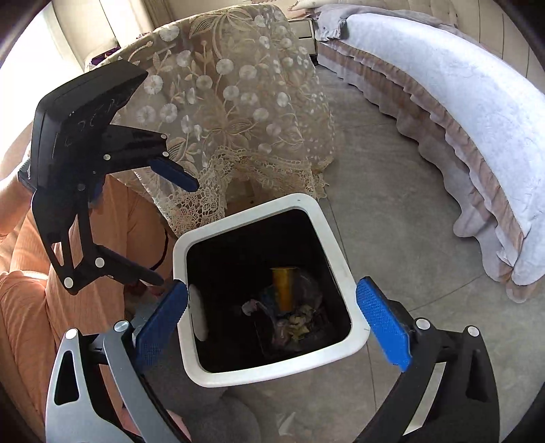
### Point (360, 224) or point (251, 339), farther from camera?
It's point (360, 224).

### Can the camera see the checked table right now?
No

